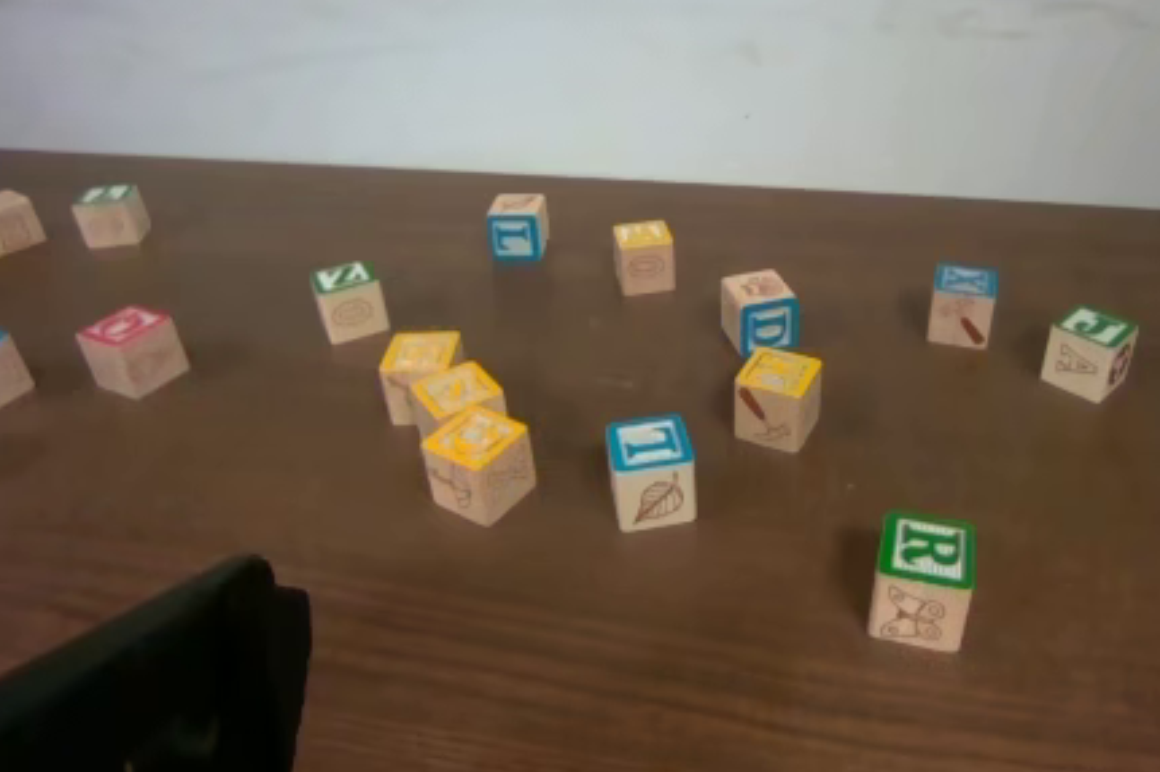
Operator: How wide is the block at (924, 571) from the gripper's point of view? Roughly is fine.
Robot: 3 cm
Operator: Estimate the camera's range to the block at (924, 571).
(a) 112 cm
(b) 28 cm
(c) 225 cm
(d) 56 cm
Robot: b
